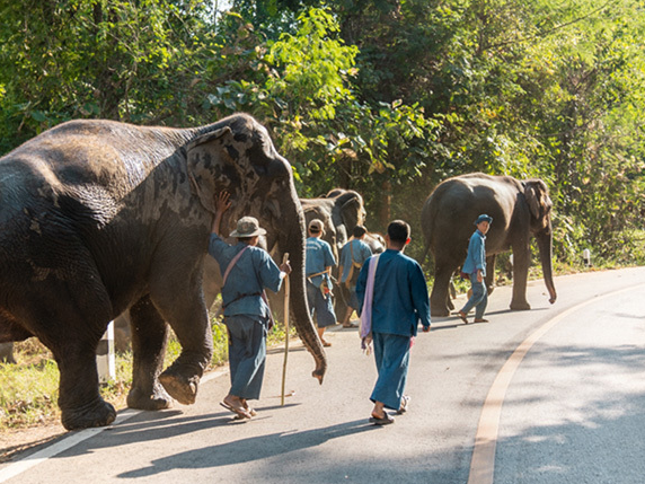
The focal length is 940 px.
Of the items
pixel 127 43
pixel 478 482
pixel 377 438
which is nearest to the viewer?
pixel 478 482

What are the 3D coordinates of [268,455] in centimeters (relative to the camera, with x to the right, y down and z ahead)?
(-41, 159, 715)

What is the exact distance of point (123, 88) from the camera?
1487 centimetres

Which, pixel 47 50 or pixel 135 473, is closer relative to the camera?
pixel 135 473

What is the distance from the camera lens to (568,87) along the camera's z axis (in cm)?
3367

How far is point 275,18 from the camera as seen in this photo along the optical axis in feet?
78.7

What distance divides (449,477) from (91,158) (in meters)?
3.81

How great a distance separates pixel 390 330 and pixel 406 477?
7.02 feet

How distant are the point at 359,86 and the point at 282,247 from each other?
14.1 m

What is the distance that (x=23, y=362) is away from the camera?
13324 millimetres

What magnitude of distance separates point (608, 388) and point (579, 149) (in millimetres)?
25585

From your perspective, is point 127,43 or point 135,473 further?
point 127,43

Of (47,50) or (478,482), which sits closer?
(478,482)

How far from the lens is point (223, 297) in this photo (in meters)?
8.71

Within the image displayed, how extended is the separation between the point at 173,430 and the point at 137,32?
7913mm

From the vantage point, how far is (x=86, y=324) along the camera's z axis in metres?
7.40

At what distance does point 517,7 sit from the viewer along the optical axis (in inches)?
1067

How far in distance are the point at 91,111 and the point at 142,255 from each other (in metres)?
7.28

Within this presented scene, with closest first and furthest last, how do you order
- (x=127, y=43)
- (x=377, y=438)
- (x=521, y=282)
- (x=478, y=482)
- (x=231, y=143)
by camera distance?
(x=478, y=482) < (x=377, y=438) < (x=231, y=143) < (x=127, y=43) < (x=521, y=282)

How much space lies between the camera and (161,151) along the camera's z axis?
28.6 feet

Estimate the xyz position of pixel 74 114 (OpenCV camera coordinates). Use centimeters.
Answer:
(-392, -202, 1460)

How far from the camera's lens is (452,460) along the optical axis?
23.1 feet

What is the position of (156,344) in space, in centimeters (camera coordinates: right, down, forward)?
(-163, 99, 919)
